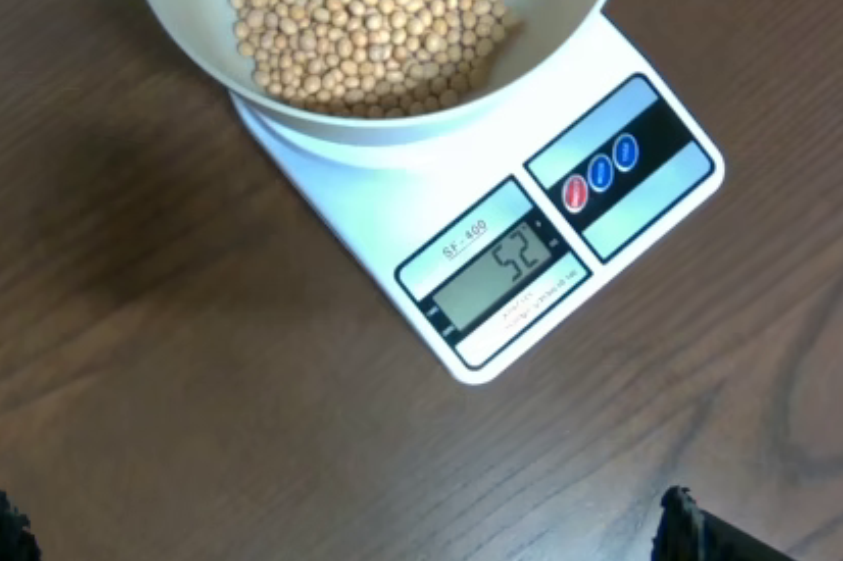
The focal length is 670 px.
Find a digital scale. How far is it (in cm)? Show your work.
Location: (492, 217)
Opposite edges: (350, 249), (615, 28)
Size in pixels = sqrt((615 - 350)**2 + (249 - 28)**2) = 345 px
Actual size ~ 15.4 cm
Distance = focal length * actual size / size in pixels = 670 * 15.4 / 345 = 29.9 cm
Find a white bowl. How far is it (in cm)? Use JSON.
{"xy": [566, 1], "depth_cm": 23.5}
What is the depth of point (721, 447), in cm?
29.2
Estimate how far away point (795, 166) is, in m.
0.308
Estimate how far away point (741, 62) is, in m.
0.315
